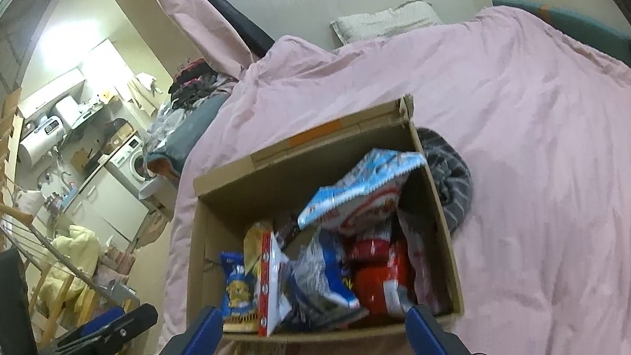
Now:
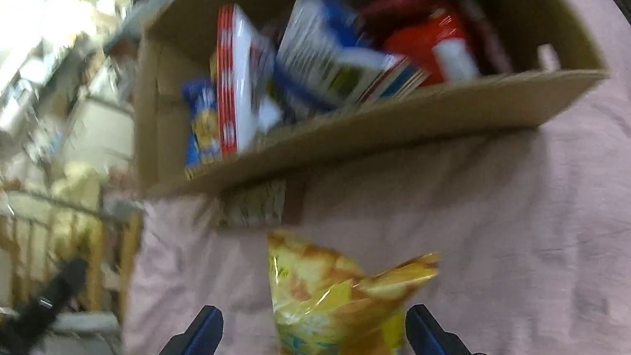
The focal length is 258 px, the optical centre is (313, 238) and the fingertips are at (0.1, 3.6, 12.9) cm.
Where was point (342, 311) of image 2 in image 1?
out of view
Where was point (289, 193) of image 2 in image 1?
[288, 350]
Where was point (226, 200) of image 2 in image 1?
[244, 343]
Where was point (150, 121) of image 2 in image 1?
[198, 279]
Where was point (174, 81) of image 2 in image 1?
[216, 249]
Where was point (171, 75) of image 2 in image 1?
[214, 243]
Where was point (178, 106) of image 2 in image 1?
[216, 266]
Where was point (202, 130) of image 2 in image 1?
[233, 292]
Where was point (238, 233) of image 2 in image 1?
out of view
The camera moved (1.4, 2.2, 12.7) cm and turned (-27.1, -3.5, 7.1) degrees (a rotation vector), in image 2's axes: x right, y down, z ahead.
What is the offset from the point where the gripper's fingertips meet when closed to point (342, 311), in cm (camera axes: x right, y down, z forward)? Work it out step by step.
Same point in image 1: out of view, so can't triangulate
Estimated depth ≈ 9.6 cm
Right of the camera = (x − centre x) × depth / focal length = (342 − 313) × 9.6 / 258 = 1.1 cm
Down from the camera = (y − centre y) × depth / focal length = (311 − 238) × 9.6 / 258 = 2.7 cm
Offset = (right, down, depth) − fingertips = (1.1, 2.7, 9.6) − (0.1, 3.6, 12.9) = (1.0, -0.9, -3.3) cm
Would the fingertips close on that exact spot? maybe
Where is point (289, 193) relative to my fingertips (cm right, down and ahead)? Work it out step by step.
Same point in image 1: (288, 350)
Lens distortion: too large to triangulate
Estimated depth ≈ 18.7 cm
Right of the camera = (x − centre x) × depth / focal length = (289 − 313) × 18.7 / 258 = -1.7 cm
Down from the camera = (y − centre y) × depth / focal length = (193 − 238) × 18.7 / 258 = -3.3 cm
Offset = (right, down, depth) − fingertips = (-1.7, -3.3, 18.7) − (0.1, 3.6, 12.9) = (-1.8, -6.9, 5.8) cm
Would the fingertips close on that exact spot? no
